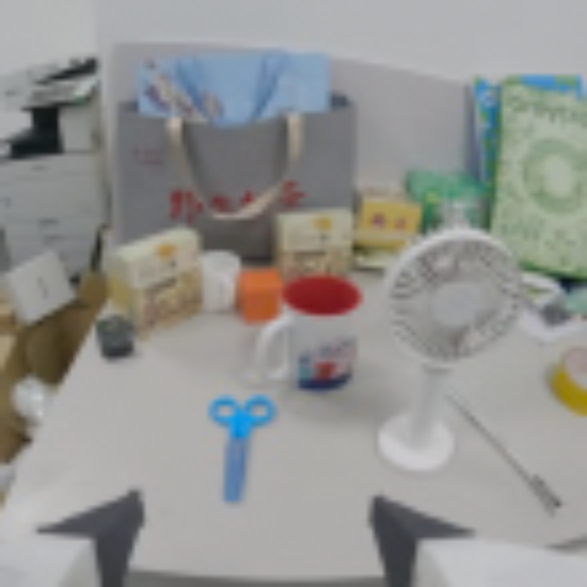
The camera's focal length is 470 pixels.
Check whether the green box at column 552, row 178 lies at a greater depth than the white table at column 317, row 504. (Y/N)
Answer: Y
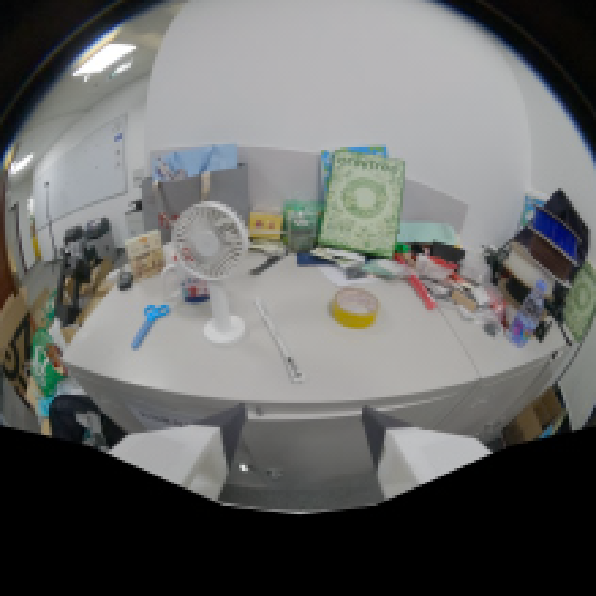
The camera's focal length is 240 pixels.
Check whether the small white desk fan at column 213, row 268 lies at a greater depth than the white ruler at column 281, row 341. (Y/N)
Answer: N
